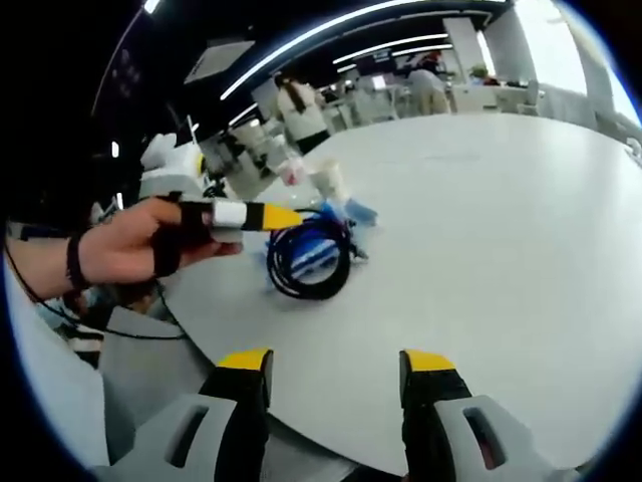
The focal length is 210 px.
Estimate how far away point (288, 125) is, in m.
1.847
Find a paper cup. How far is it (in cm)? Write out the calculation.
Location: (324, 175)
Edges: (316, 188), (342, 179)
Size in pixels = √((342 − 316)² + (188 − 179)²) = 28 px
Actual size ≈ 5.3 cm
Distance from the camera = focal length × actual size / size in pixels = 210 × 5.3 / 28 = 39.8 cm
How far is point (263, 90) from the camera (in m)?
3.635
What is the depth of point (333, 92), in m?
2.934
